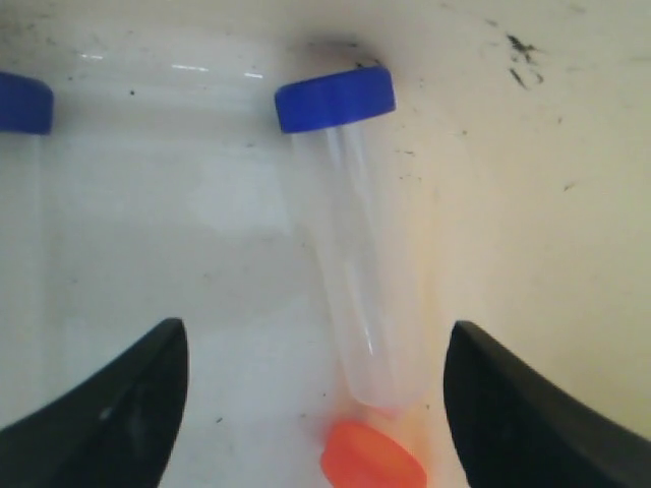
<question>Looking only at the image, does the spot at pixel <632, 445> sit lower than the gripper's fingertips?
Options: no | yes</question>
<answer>yes</answer>
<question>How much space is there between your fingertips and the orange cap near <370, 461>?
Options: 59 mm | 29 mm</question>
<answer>59 mm</answer>
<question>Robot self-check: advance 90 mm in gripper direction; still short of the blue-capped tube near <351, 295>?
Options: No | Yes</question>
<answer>No</answer>
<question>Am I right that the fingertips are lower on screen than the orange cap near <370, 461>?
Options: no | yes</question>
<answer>no</answer>
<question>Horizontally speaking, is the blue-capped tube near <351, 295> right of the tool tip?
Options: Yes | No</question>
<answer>Yes</answer>
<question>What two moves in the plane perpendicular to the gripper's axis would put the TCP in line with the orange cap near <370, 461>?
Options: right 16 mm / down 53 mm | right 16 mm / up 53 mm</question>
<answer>right 16 mm / down 53 mm</answer>
